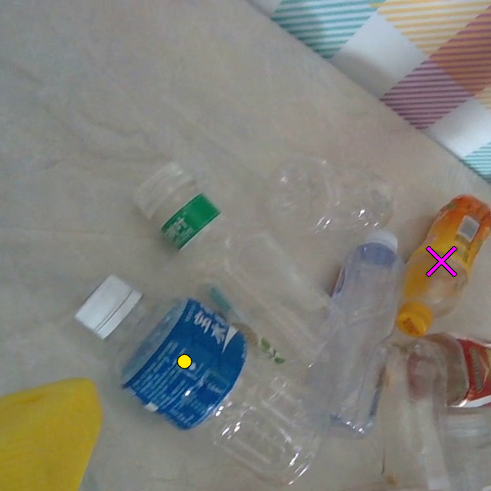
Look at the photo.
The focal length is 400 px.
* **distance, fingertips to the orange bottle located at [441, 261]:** 0.338 metres
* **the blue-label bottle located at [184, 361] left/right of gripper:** Left
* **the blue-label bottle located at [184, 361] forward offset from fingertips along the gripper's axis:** 0.093 metres
